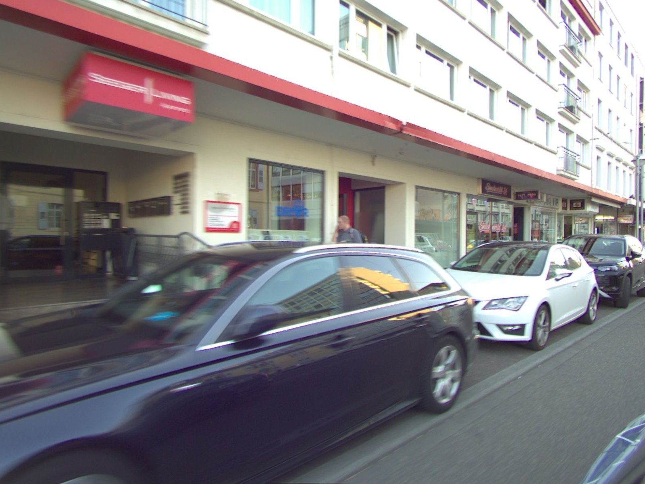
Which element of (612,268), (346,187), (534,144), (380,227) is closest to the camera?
(612,268)

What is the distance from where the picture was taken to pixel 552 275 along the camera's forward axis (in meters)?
6.02

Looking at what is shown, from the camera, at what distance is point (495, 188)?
1401cm

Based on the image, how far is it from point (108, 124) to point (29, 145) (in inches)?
160

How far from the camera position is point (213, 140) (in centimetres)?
664

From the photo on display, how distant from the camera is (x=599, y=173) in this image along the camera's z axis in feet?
79.5

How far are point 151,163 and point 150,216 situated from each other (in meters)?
1.03

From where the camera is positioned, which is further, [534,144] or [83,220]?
[534,144]

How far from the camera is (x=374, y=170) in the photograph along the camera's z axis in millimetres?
9600

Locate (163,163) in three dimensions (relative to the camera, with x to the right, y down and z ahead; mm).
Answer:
(-2985, -1423, 7374)

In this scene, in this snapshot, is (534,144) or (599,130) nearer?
(534,144)

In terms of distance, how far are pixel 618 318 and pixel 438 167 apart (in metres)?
5.58

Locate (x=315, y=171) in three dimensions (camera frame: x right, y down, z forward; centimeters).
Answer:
(-17, -149, 880)

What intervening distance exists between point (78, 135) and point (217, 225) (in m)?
2.36

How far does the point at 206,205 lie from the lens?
6543 mm

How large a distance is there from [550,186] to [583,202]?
418 centimetres

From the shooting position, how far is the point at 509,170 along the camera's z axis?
12456 mm

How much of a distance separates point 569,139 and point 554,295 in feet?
61.0

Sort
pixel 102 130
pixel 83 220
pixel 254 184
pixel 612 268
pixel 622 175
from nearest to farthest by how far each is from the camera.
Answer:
pixel 102 130, pixel 83 220, pixel 612 268, pixel 622 175, pixel 254 184

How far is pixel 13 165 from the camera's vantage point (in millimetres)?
7609

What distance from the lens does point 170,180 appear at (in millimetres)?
7115

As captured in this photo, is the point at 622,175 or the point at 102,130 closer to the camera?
the point at 102,130

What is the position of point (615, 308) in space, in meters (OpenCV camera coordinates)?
(6.24, 1.36, 8.80)
